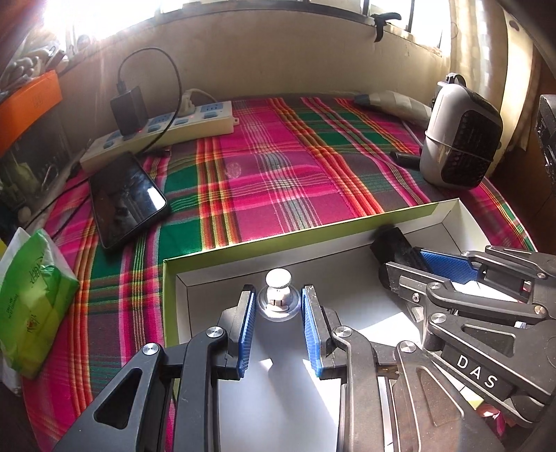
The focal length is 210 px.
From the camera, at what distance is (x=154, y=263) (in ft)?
0.468

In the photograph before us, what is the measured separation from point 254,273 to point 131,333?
100 millimetres

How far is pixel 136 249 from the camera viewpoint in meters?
0.150

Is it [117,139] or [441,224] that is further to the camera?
[117,139]

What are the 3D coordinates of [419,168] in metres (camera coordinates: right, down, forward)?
(0.183, -0.087, 0.223)

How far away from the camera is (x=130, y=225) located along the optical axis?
0.505ft

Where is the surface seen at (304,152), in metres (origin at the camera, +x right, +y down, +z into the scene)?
(0.031, -0.097, 0.233)

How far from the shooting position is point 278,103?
1.100 feet

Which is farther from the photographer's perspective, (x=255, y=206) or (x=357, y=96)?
(x=357, y=96)

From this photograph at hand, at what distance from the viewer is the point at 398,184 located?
207mm

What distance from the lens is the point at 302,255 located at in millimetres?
139

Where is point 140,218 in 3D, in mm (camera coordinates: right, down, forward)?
(-120, -15, 159)

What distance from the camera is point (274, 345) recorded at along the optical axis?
0.114m

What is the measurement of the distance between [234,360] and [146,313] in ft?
0.304

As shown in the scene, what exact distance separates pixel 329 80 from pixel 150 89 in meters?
0.369

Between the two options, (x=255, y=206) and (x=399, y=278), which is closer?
(x=399, y=278)

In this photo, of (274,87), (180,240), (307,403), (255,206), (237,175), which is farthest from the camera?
(274,87)

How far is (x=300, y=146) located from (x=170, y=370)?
0.247 metres

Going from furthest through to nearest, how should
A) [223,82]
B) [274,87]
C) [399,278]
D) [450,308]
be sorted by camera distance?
1. [274,87]
2. [223,82]
3. [399,278]
4. [450,308]

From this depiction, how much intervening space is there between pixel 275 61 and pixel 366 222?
0.383 meters

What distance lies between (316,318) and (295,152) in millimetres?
194

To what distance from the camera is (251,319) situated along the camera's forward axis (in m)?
0.098

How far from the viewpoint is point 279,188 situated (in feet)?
0.624
